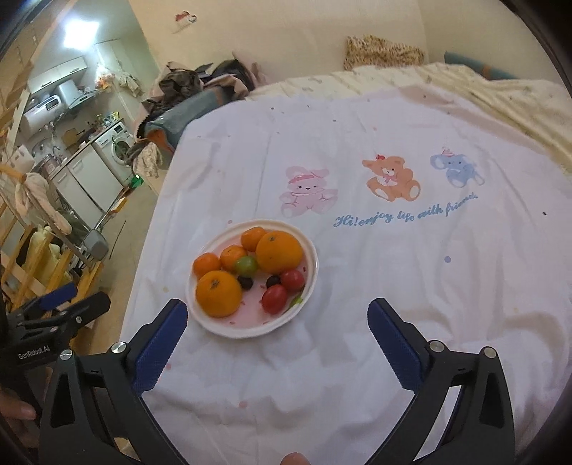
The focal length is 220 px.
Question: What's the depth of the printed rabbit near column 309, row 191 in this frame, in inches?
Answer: about 16.2 inches

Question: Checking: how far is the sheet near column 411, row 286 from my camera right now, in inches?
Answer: about 9.2 inches

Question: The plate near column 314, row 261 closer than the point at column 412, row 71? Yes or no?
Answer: yes

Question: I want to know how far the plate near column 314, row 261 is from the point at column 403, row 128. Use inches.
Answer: about 17.8 inches

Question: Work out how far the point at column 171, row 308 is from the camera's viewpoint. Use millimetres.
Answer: about 96 millimetres

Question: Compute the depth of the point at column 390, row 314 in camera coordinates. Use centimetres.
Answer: about 8.9 centimetres

